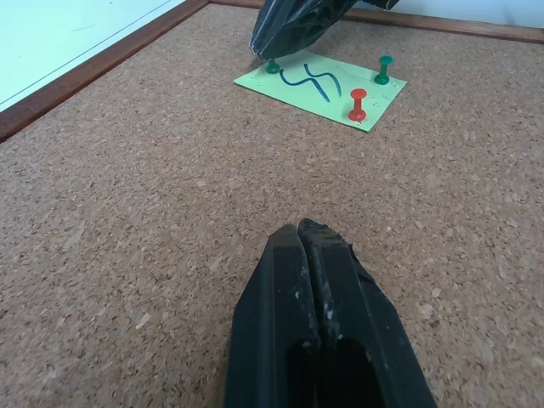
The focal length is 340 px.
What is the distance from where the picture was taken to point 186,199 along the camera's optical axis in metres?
0.120

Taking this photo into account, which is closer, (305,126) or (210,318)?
(210,318)

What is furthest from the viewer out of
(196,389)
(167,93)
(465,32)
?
(465,32)

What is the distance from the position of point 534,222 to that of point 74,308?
0.147m

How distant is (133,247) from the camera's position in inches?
4.20

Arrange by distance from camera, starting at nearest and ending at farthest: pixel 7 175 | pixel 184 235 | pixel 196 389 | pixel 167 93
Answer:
pixel 196 389
pixel 184 235
pixel 7 175
pixel 167 93

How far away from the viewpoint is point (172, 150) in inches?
5.41

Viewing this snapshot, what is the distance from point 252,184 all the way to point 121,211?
4.7 centimetres

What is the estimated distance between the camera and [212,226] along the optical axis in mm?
111

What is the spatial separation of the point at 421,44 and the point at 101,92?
0.609 feet

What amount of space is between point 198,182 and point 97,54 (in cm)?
13.3

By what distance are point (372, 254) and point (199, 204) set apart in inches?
2.40

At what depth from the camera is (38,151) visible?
14.0cm

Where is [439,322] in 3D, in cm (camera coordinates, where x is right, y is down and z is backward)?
(4.5, 3.1, -8.8)

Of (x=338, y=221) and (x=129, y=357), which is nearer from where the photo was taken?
(x=129, y=357)

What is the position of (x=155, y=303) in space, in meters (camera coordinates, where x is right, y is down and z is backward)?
(-0.033, 0.027, -0.094)

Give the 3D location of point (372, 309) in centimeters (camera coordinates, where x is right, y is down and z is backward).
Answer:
(2.0, 2.0, -6.5)

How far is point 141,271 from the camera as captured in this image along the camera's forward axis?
101mm

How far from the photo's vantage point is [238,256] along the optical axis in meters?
0.103

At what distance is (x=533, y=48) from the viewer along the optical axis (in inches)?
7.48

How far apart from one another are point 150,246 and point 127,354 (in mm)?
33

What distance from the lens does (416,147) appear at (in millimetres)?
135
